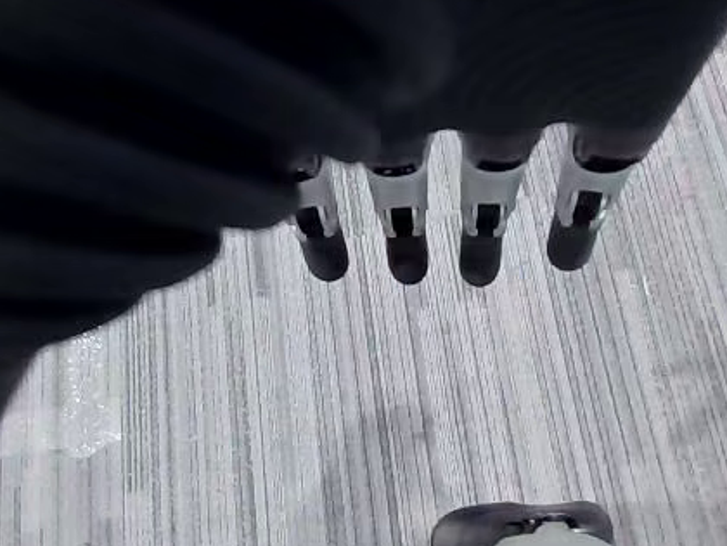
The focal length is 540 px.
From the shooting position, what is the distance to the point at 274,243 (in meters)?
0.699

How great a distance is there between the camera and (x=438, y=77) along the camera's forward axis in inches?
3.78

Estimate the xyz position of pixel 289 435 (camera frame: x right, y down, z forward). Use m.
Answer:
(-0.084, 0.187, 0.624)

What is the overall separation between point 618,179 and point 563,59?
6.8 centimetres

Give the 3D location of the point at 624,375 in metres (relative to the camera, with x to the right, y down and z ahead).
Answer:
(0.297, 0.116, 0.593)

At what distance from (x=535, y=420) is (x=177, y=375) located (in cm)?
42.9

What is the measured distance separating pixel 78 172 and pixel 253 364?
22.83 inches

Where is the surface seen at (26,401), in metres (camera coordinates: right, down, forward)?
(-0.425, 0.164, 0.720)

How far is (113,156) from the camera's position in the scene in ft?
0.302

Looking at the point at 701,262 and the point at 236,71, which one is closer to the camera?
the point at 236,71

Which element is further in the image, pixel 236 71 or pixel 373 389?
pixel 373 389

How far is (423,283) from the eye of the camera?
66.5cm

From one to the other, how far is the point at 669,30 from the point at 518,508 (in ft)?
1.829

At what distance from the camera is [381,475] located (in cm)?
59.9

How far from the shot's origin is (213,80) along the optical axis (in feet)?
0.299

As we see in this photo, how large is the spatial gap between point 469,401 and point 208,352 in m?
0.318

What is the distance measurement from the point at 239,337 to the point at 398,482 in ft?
0.835

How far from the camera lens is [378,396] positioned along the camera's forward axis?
63.0cm

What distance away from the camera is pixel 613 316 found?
614 mm

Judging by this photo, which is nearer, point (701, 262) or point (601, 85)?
point (601, 85)

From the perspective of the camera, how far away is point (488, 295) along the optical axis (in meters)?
0.647
